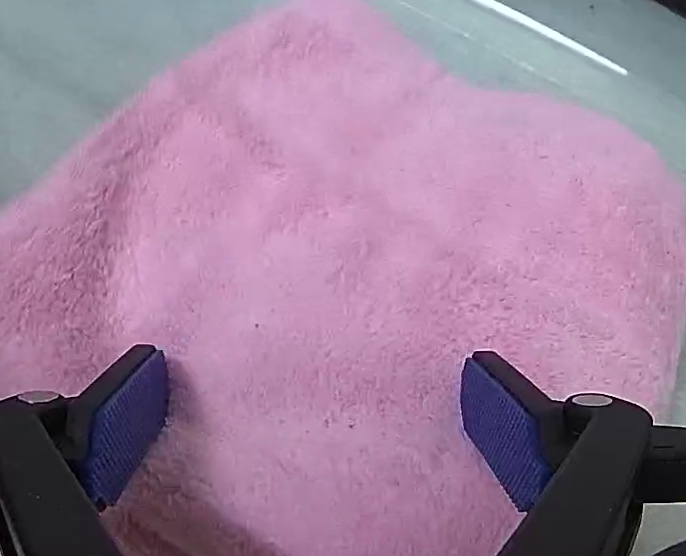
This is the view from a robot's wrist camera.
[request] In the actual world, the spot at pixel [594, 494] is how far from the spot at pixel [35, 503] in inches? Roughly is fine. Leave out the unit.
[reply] 2
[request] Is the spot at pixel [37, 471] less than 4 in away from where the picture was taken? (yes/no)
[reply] Yes
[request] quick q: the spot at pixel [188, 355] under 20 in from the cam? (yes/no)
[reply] Yes
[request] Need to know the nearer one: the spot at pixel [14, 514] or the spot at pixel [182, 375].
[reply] spot at pixel [14, 514]
